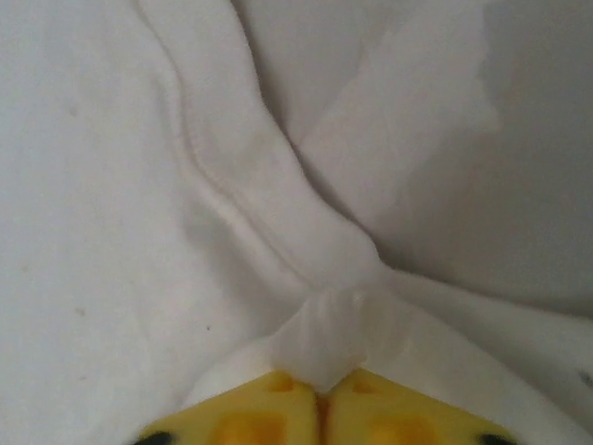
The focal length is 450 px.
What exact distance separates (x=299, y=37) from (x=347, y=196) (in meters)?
0.038

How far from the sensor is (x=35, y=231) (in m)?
0.177

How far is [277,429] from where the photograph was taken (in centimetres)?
7.2

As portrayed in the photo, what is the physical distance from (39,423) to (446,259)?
235mm

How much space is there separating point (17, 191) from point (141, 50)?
88 mm

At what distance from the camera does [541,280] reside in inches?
3.72

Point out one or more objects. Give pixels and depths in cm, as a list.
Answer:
- wrinkled cloth (94,179): 15.1 cm

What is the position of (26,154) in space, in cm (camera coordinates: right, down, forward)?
(-9.6, -2.4, 16.3)

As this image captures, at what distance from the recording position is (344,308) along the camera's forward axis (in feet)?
0.336

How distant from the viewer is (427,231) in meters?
0.103

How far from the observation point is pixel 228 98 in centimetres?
11.6

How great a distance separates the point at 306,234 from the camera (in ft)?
0.390

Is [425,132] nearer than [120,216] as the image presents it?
Yes

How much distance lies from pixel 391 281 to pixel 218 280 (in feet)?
0.184

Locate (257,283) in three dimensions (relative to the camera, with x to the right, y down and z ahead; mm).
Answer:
(-11, 18, 133)

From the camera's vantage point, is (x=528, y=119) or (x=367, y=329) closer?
(x=528, y=119)

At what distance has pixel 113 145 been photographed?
0.141 meters

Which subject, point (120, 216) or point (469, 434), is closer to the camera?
point (469, 434)
